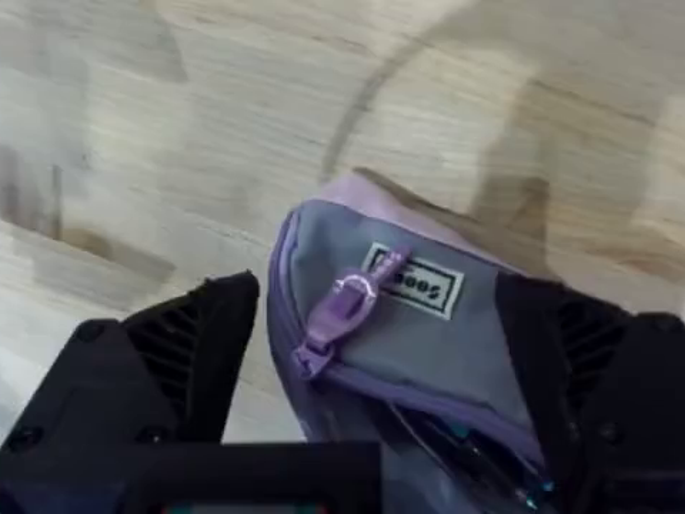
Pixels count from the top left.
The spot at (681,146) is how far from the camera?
8.3 in.
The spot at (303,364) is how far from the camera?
7.7 in.
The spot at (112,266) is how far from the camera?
12.4 in.
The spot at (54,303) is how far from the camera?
13.2 in.
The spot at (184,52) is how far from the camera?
10.3 in.
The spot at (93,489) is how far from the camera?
3.9 in.
